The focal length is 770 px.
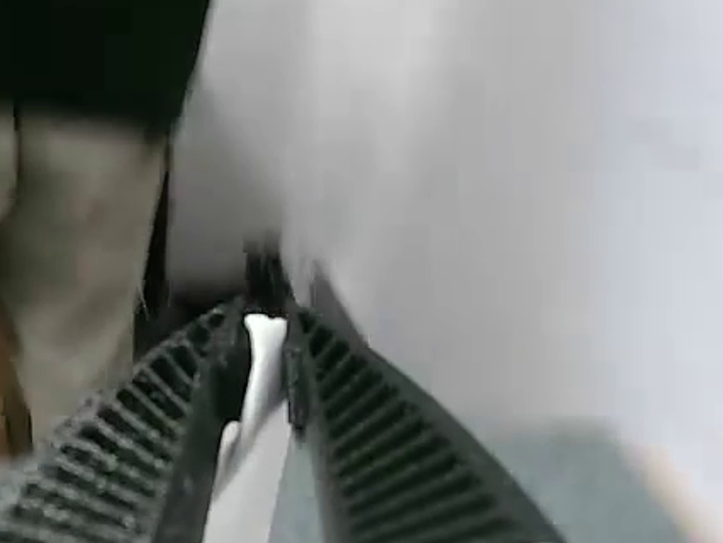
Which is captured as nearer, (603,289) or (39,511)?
(39,511)

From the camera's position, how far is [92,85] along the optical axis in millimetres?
623

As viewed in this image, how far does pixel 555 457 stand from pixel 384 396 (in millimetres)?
570

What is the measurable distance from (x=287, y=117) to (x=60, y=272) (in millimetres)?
823

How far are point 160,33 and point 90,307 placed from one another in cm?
32.6

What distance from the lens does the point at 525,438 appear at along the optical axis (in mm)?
664

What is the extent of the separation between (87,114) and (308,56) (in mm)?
873

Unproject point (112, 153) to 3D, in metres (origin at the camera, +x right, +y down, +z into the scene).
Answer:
(-0.233, -0.111, 0.702)

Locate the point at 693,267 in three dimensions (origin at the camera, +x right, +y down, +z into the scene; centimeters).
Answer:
(25.4, -0.4, 62.6)

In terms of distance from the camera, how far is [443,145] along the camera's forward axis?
96.7 cm

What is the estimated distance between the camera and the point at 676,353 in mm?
645

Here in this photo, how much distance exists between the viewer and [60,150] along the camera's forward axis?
26.33 inches

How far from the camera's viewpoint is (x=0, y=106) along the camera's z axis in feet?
1.916

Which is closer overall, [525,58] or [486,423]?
[525,58]

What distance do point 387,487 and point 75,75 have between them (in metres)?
0.592

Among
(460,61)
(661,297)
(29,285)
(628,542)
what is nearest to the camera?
(628,542)

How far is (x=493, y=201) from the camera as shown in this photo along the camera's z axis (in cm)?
87.5

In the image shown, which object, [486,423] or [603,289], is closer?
[603,289]

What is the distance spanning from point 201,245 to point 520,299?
97.1cm

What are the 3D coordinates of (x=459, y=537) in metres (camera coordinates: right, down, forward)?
(0.011, 0.030, 0.089)

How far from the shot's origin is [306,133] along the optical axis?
1.435 metres

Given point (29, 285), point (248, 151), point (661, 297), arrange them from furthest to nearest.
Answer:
point (248, 151) > point (29, 285) > point (661, 297)

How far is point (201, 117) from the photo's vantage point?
152.4 centimetres
